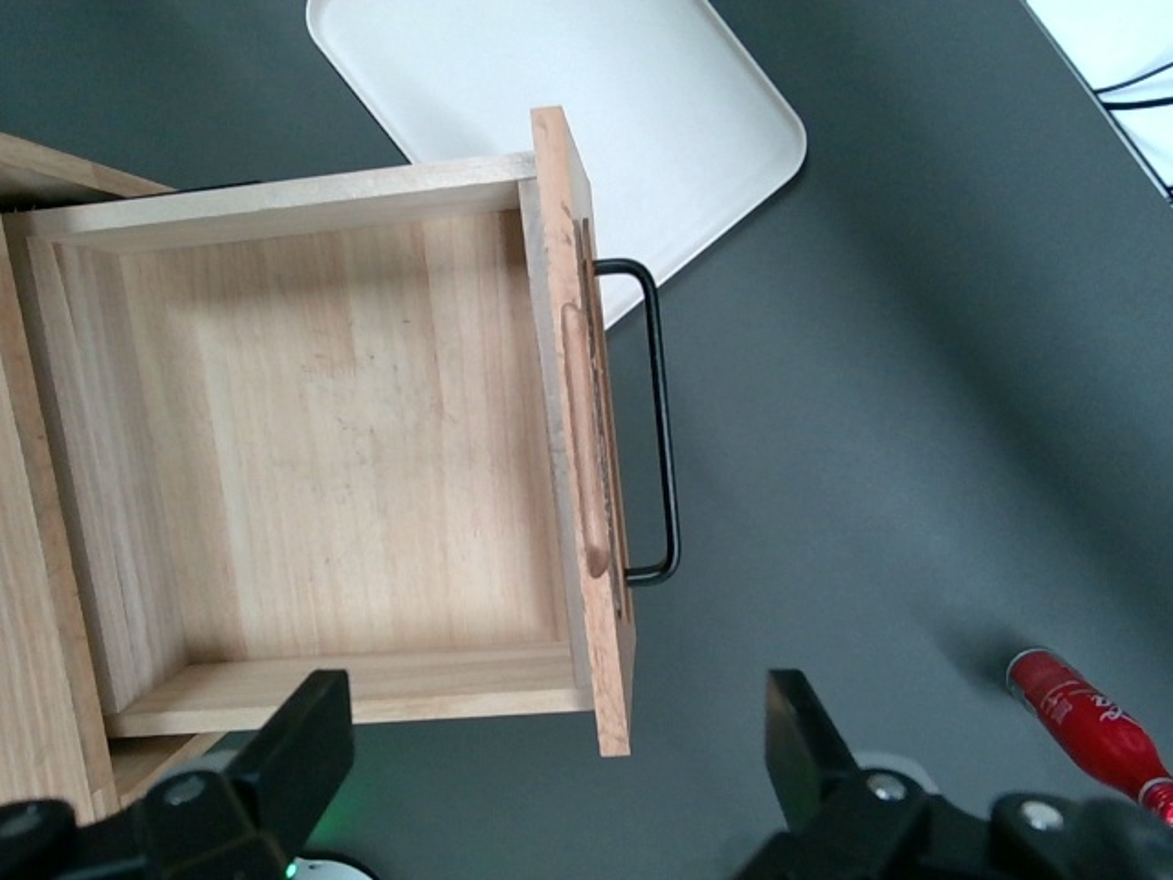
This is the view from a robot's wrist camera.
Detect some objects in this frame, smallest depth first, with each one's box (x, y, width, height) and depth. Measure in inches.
- wooden drawer cabinet: [0, 134, 216, 687], 13.3 in
- wooden drawer cabinet: [4, 108, 630, 686], 17.0 in
- red bottle: [1006, 647, 167, 178], 19.1 in
- white tray: [306, 0, 500, 282], 22.8 in

